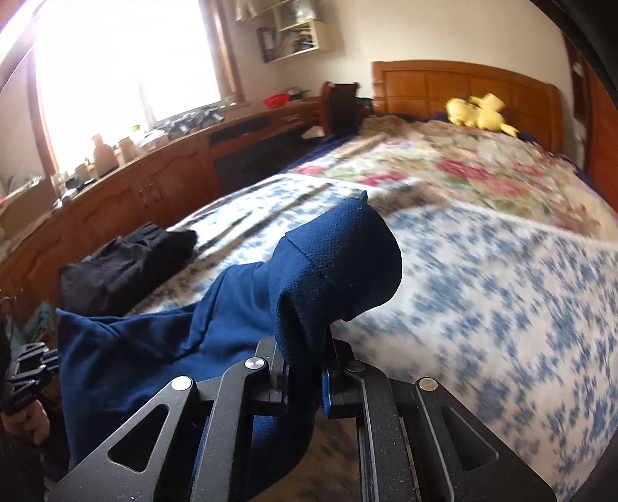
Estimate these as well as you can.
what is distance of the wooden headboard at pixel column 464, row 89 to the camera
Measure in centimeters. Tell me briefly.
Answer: Roughly 100 cm from the viewpoint.
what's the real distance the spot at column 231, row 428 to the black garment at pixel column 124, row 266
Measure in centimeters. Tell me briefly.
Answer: Best guess: 50 cm.
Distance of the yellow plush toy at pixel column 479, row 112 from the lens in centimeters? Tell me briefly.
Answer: Its depth is about 94 cm.
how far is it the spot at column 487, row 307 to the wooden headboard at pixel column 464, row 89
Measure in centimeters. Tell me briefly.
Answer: Close to 161 cm.
